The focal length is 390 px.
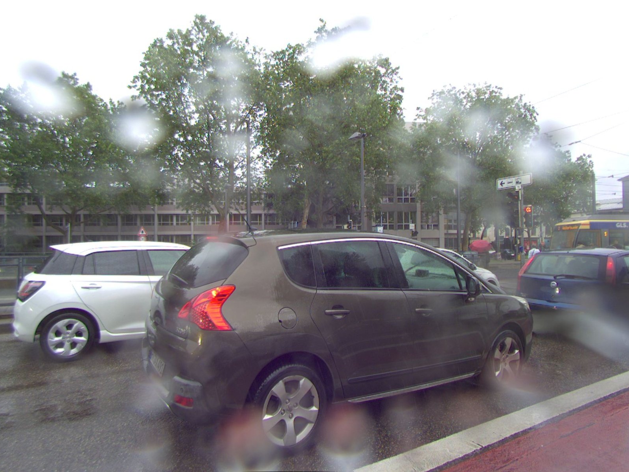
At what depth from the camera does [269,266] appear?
2821mm

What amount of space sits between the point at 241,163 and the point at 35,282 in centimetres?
3700

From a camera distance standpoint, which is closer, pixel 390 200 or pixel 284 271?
pixel 284 271

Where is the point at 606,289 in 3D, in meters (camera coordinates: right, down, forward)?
(4.31, 0.76, 5.97)

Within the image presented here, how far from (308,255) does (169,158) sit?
3373 cm

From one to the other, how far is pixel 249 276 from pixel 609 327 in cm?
578

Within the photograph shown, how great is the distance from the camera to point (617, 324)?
5.93 meters

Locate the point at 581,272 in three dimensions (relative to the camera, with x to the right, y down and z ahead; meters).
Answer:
(4.11, 0.54, 6.22)

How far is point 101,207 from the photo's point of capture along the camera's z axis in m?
50.4

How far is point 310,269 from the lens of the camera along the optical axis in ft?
9.71

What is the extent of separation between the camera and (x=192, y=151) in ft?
104

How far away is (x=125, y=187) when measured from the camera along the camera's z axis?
179 feet

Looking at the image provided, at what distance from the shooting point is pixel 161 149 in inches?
1216

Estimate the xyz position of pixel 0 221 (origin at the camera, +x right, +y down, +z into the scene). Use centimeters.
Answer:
(-4350, -197, 5131)

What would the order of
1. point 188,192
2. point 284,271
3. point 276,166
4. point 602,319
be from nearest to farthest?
point 284,271 < point 602,319 < point 188,192 < point 276,166

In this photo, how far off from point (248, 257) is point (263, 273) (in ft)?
0.51

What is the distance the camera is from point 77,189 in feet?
139

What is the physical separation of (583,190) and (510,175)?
6521 cm

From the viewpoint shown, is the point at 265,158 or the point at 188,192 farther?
the point at 265,158

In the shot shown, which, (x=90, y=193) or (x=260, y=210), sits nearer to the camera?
(x=90, y=193)

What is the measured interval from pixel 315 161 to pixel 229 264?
112 ft

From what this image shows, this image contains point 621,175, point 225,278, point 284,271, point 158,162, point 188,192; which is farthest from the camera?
point 621,175

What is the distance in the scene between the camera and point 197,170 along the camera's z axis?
3493 cm
